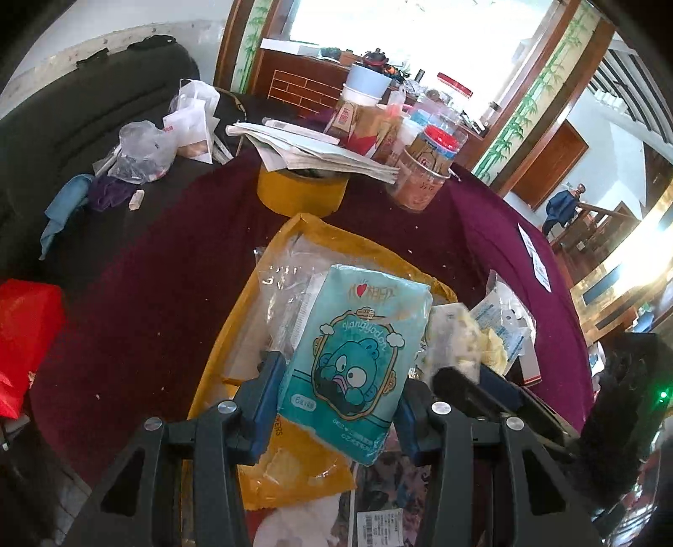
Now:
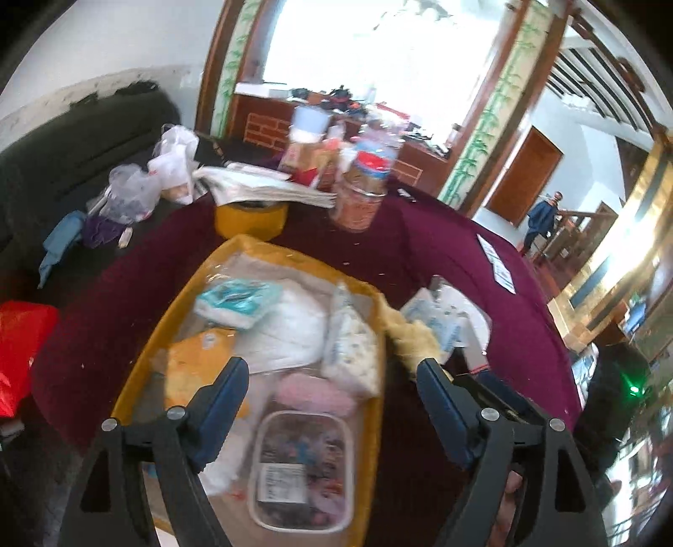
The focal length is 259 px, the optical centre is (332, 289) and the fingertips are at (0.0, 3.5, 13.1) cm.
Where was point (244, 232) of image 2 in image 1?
[303, 207]
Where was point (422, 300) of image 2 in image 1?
[491, 304]
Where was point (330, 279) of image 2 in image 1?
[403, 273]
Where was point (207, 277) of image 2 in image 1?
[269, 265]
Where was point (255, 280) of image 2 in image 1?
[323, 270]
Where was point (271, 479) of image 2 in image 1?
[369, 527]
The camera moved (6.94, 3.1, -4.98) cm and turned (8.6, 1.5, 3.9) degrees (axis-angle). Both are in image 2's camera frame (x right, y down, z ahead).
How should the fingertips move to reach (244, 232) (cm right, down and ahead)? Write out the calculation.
Match in image 1: (303, 207)
Lens distortion: too large to triangulate
Depth ~ 33.4 cm
Right of the camera ~ -12.1 cm
Down from the camera ~ -7.9 cm
Offset = (right, down, depth) - fingertips = (-12.1, -7.9, 33.4) - (0.0, 3.5, 13.1) = (-12.1, -11.4, 20.3) cm
Between the fingers? no
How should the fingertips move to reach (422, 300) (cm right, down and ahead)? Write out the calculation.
Match in image 1: (491, 304)
Lens distortion: too large to triangulate
Depth ~ 32.0 cm
Right of the camera ~ 11.7 cm
Down from the camera ~ 1.3 cm
Offset = (right, down, depth) - fingertips = (11.7, 1.3, 32.0) - (0.0, 3.5, 13.1) = (11.7, -2.2, 18.9) cm
Between the fingers? no
